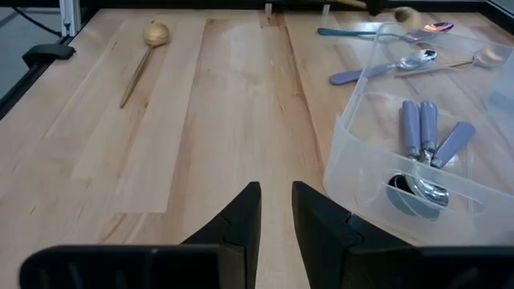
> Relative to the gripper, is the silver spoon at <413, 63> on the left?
No.
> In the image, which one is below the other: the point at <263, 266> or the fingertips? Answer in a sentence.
The point at <263, 266> appears below the fingertips in the image.
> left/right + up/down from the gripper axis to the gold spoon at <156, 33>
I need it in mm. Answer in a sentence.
Aligning the claw with the gold spoon at <156, 33> in the gripper's own frame takes 157 mm left and 76 mm up.
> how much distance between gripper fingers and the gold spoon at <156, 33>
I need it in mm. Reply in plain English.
Distance from the fingertips to the gold spoon at <156, 33>: 363 mm.
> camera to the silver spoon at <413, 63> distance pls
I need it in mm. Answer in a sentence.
Measured from the camera, the silver spoon at <413, 63> is 374 mm away.
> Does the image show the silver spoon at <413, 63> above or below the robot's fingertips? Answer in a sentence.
In the image, the silver spoon at <413, 63> is above the robot's fingertips.
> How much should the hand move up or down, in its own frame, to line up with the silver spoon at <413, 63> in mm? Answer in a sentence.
Viewed through the wrist-mounted camera, the silver spoon at <413, 63> is displaced vertically from the gripper's boresight by 36 mm up.
